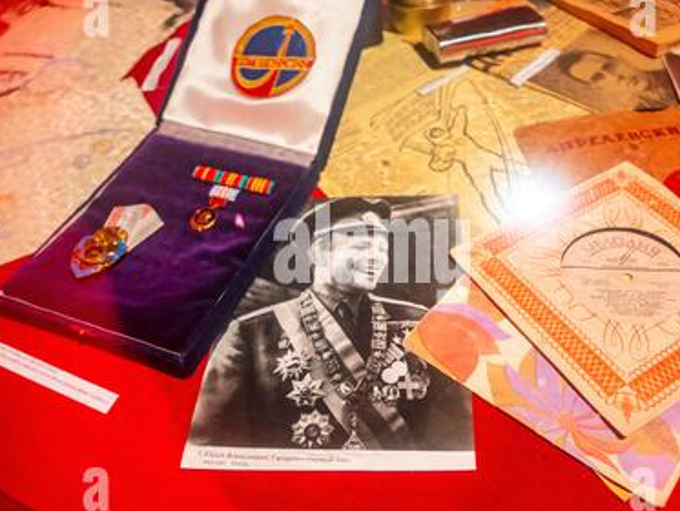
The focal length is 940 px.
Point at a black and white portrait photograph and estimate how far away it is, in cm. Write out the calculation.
Location: (340, 349)
Edges: (267, 466), (434, 196)
Span in the image = √((434 − 267)² + (466 − 196)²) = 317 px
Actual span ≈ 22.5 cm
Distance from the camera = focal length × actual span ÷ span in the image = 940 × 22.5 ÷ 317 = 66.7 cm
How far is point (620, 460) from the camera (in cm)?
60.1
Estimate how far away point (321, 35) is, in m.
0.818
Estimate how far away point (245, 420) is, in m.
0.635
